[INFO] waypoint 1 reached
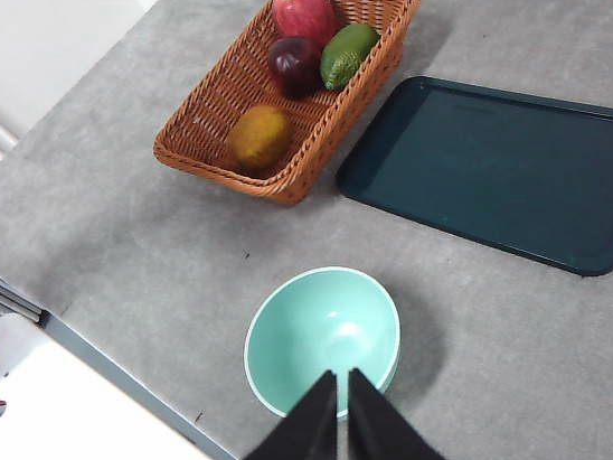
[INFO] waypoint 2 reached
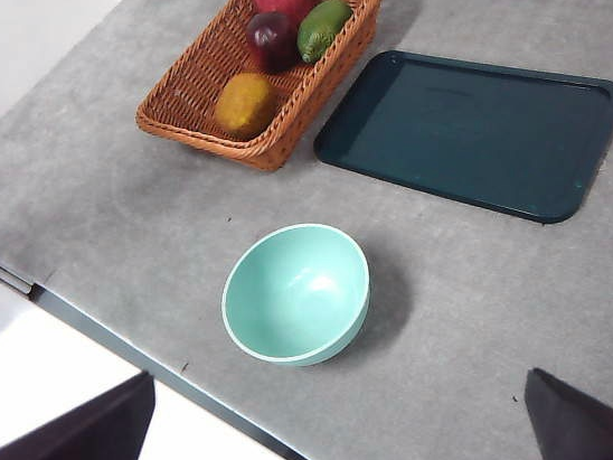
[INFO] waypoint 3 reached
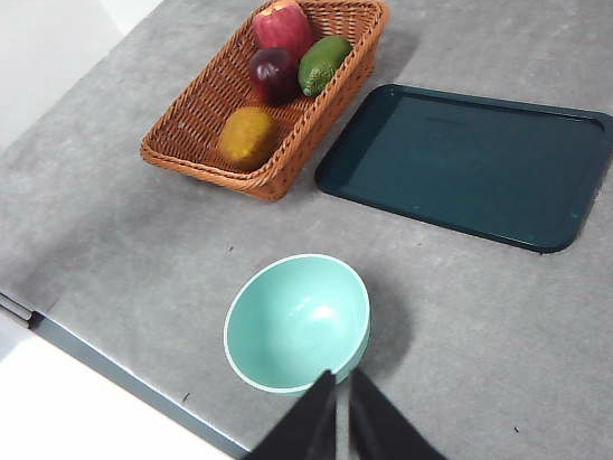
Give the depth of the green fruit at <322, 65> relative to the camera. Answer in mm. 558 mm
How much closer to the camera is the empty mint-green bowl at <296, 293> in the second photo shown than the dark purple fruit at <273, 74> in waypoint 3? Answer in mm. 138 mm
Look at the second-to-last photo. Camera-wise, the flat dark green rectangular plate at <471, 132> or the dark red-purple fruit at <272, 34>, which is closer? the flat dark green rectangular plate
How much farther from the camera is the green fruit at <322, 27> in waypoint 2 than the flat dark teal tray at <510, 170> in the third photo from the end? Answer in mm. 95 mm
